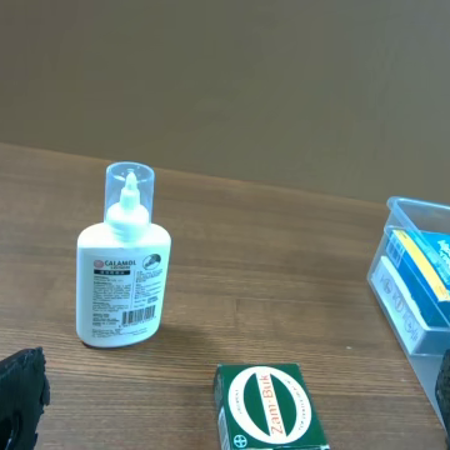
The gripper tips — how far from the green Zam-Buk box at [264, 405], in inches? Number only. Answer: 7
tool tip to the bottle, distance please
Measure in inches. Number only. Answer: 7
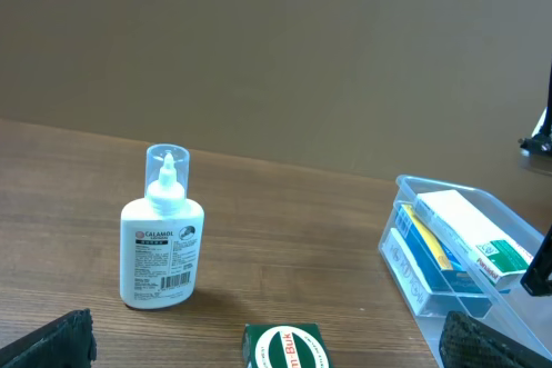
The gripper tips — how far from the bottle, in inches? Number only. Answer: 7
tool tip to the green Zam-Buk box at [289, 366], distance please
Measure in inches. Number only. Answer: 7
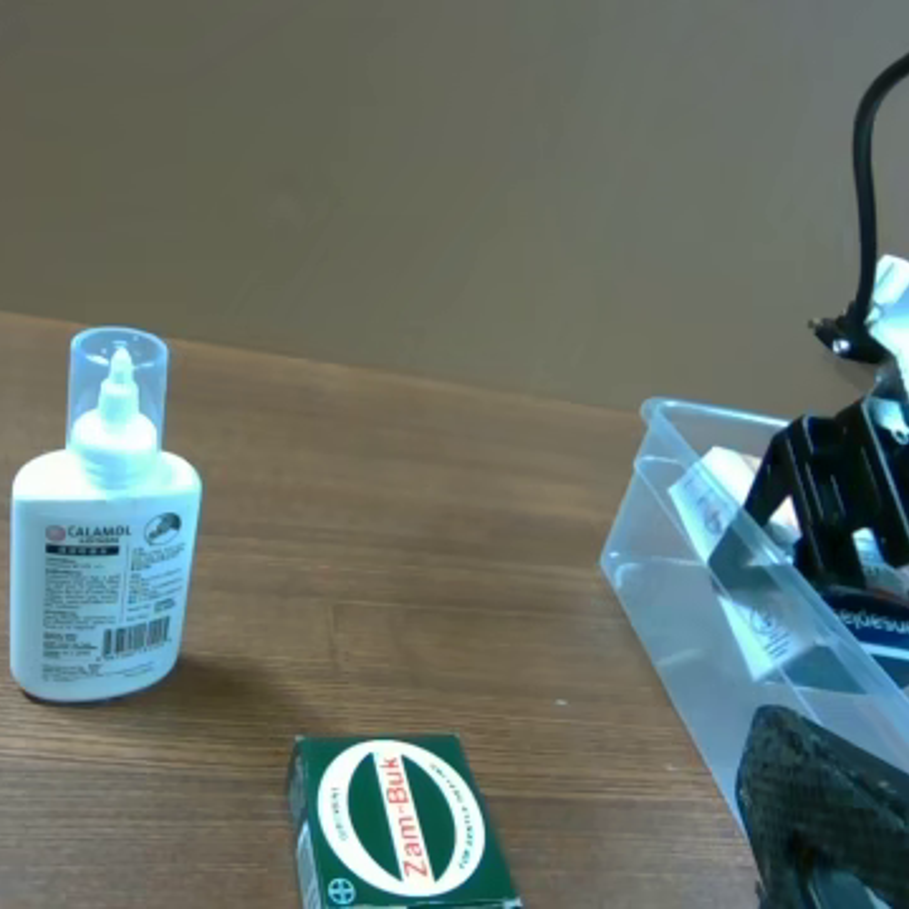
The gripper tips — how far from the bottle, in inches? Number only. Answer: 7
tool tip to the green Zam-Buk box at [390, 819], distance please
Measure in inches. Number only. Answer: 7
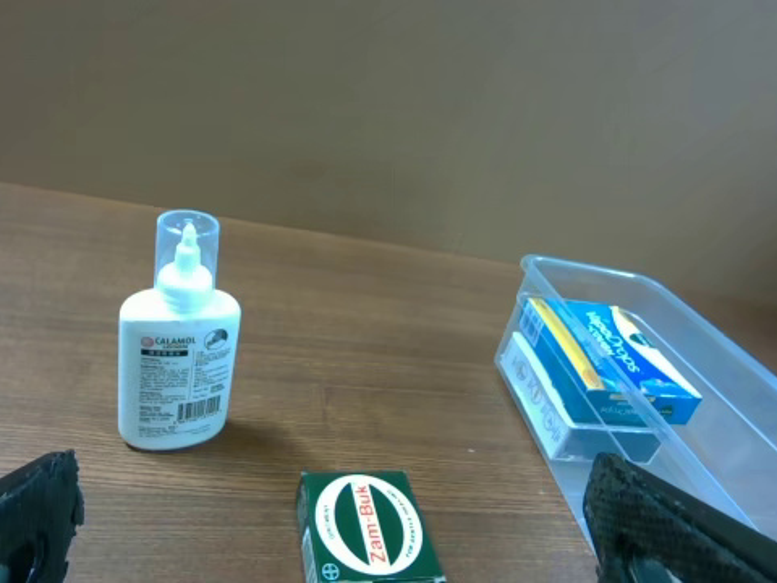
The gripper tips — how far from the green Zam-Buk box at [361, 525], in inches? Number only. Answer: 7
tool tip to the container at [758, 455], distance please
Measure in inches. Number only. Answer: 15
